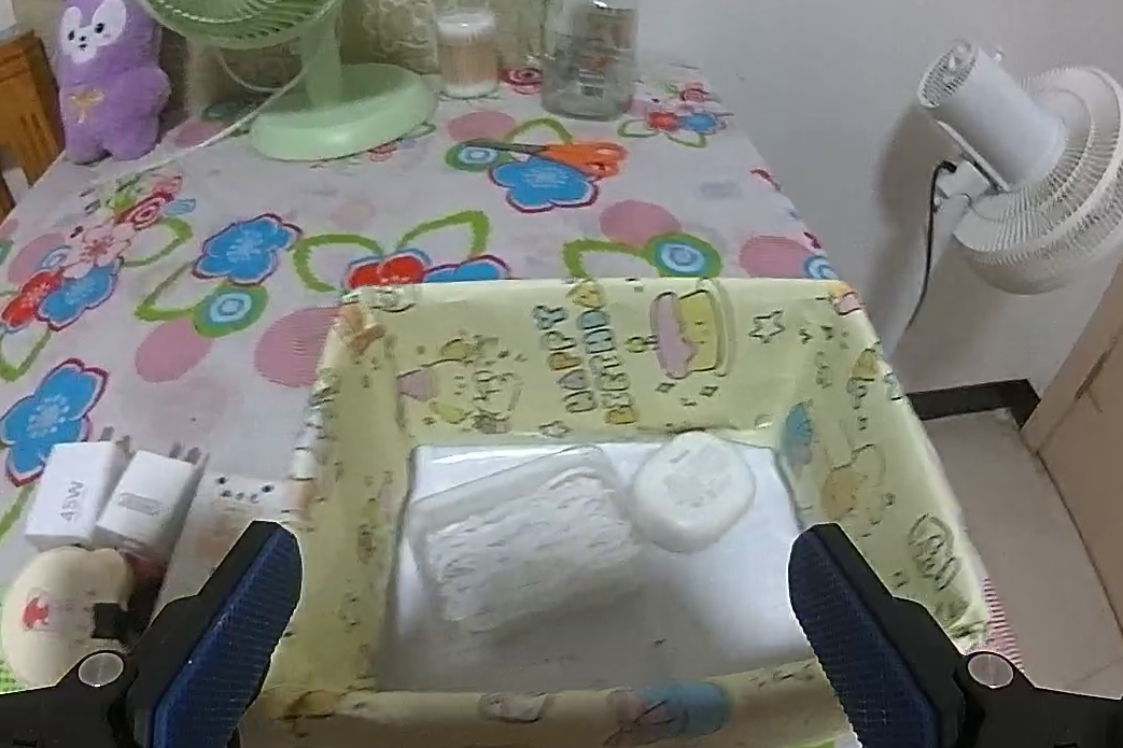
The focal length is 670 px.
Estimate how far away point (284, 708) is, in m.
0.131
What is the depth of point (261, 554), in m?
0.103
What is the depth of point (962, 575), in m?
0.157
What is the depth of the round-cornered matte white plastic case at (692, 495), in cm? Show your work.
Real size ~ 4.5 cm
Endpoints: (655, 450), (724, 534)
Size in the image = sqrt((724 - 655)**2 + (534 - 450)**2) = 109 px
Distance = focal length * real size / size in the image = 670 * 4.5 / 109 = 27.7 cm
